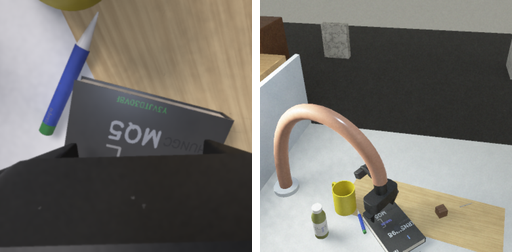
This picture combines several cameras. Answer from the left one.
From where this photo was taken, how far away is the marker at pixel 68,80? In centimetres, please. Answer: 15.2
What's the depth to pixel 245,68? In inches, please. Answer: 6.1
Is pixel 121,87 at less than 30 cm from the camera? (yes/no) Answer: yes
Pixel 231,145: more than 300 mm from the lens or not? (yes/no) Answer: no
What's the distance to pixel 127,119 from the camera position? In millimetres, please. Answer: 150
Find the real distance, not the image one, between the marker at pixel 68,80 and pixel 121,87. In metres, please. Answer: 0.041
